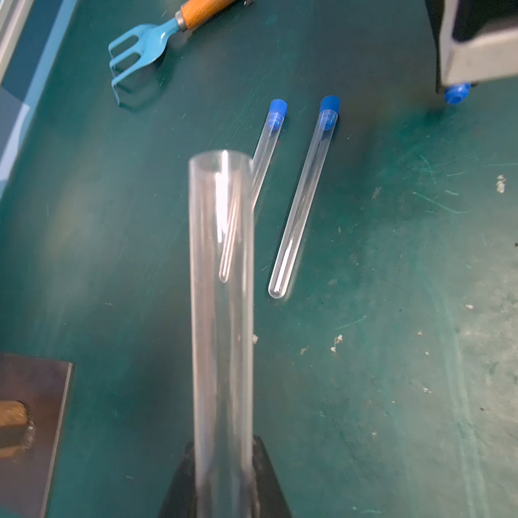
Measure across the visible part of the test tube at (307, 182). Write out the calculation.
Physical size ≈ 16.1 cm
Opposite edges: (274, 298), (333, 96)
Size in pixels = sqrt((333 - 274)^2 + (298 - 96)^2) = 210 px
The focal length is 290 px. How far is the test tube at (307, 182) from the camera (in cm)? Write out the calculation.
Depth = focal length * physical size / size in pixels = 290 * 16.1 / 210 = 22.2 cm
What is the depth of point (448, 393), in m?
0.17
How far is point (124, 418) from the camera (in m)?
0.26
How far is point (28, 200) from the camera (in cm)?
39.7
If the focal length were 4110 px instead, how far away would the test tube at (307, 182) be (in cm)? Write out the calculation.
Depth = focal length * physical size / size in pixels = 4110 * 16.1 / 210 = 315.1 cm
